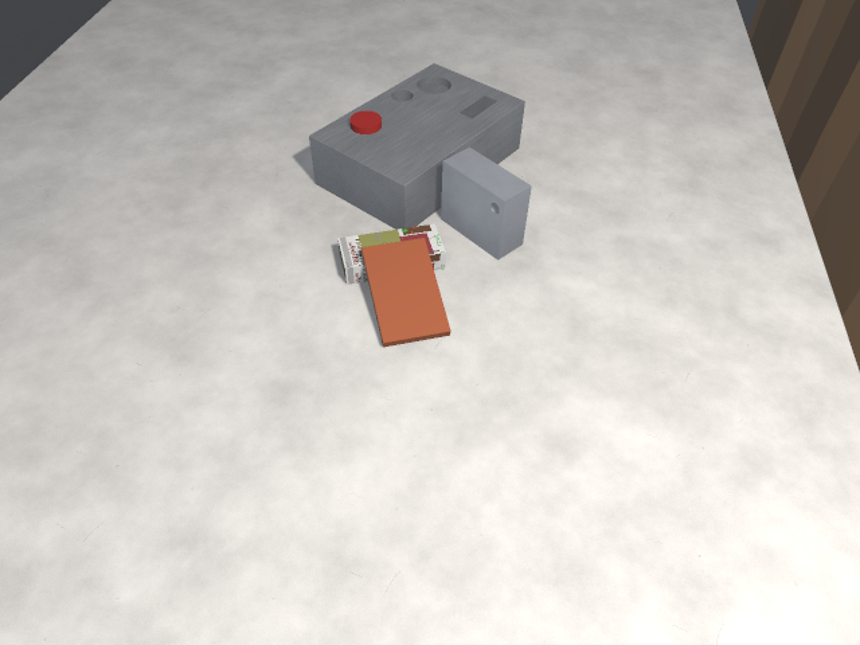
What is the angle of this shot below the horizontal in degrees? 48 deg
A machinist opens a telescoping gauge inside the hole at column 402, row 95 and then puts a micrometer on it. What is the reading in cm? 2.6 cm
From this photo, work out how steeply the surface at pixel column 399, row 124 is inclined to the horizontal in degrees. 0 deg
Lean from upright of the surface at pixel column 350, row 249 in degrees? 89 deg
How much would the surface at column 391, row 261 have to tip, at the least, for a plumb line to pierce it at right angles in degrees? 14 deg
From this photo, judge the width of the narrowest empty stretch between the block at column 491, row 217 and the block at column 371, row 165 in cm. 1.3 cm
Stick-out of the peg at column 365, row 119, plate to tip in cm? 0.8 cm
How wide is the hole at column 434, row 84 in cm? 4.2 cm
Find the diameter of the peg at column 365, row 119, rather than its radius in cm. 3.6 cm
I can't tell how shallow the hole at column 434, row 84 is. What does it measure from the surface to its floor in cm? 1.0 cm
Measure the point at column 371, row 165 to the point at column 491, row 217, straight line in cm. 13.9 cm
